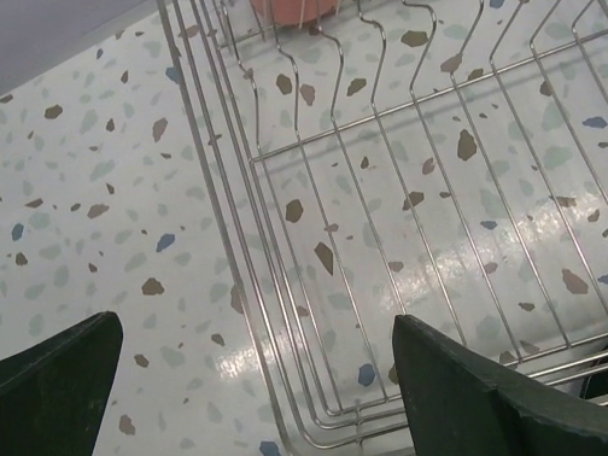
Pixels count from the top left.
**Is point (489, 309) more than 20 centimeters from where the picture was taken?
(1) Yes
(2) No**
1

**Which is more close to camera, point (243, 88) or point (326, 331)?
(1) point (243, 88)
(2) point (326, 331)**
2

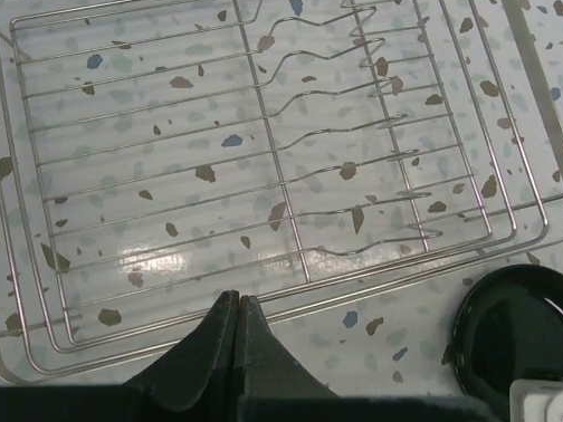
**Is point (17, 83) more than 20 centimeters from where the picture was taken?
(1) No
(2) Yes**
2

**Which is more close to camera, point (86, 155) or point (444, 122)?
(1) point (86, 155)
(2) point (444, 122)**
1

